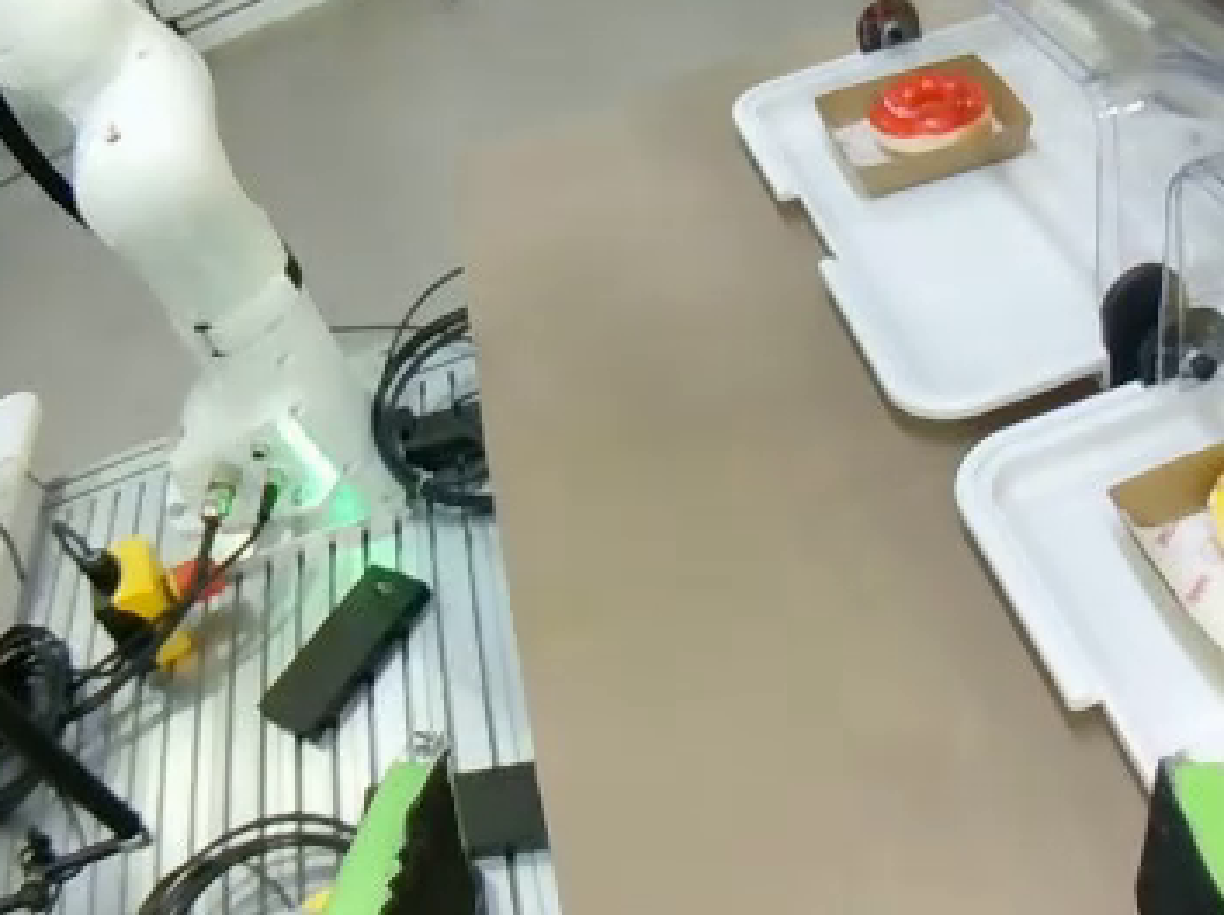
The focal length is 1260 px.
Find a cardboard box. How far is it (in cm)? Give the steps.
Location: (882, 171)
Opposite edges: (834, 150), (1014, 97)
Size in pixels = √((1014 - 834)² + (150 - 97)²) = 188 px
Physical size ≈ 14.7 cm
Distance = focal length × physical size / size in pixels = 1260 × 14.7 / 188 = 98.5 cm
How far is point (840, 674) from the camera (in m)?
0.62
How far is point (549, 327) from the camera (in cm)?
89.8
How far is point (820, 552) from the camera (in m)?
0.69
